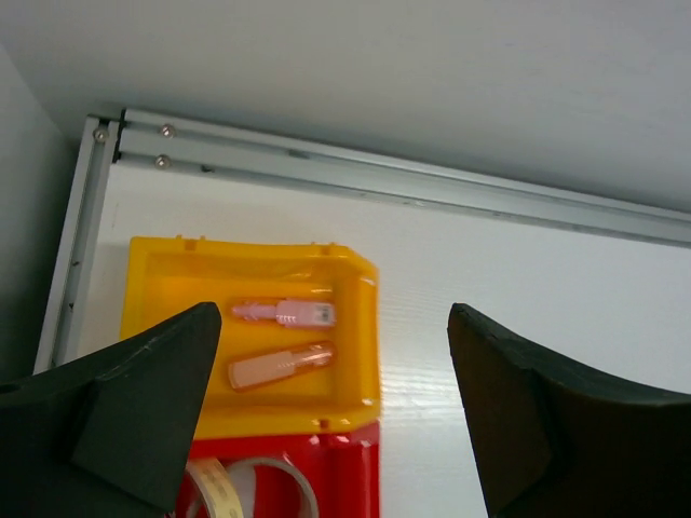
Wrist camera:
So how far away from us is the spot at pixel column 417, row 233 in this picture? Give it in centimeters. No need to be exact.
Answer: 40 cm.
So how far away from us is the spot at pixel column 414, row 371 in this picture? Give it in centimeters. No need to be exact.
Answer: 37 cm.
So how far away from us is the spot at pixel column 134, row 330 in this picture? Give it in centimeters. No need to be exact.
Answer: 25 cm.
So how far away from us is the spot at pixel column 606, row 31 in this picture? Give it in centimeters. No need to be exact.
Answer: 28 cm.
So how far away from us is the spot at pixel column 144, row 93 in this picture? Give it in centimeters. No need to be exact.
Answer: 36 cm.
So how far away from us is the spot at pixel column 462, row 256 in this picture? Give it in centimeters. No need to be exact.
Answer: 41 cm.
